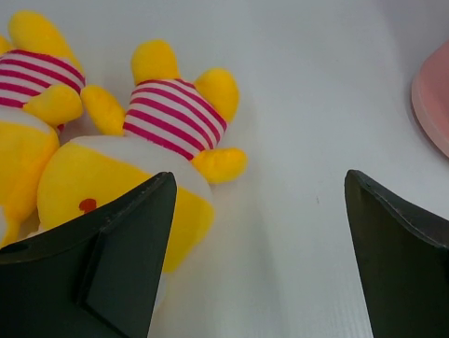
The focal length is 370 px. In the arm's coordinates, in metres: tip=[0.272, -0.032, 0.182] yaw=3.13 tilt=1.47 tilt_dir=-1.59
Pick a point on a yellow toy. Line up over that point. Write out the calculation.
Yellow toy: at (24, 96)
Going straight down, the gripper lands at: (229, 278)
Gap right in the picture ≈ -0.165 m
Gap up in the picture ≈ 0.106 m
Picture right, in the arm's axes = (cos(yaw), sin(yaw)) = (cos(3.13), sin(3.13)) = (-1.000, 0.012)
Picture up, in the arm's axes = (-sin(yaw), cos(yaw)) = (-0.012, -1.000)
Move = gap right × picture right + gap up × picture up = -0.165 × (-1.000, 0.012) + 0.106 × (-0.012, -1.000) = (0.164, -0.108) m
Target = tip + move = (0.272, -0.032) + (0.164, -0.108) = (0.436, -0.140) m
Length of the move = √(0.164² + (-0.108)²) = 0.196 m
Lined up already (within 0.02 m)? 0.196 ≥ 0.02, so no
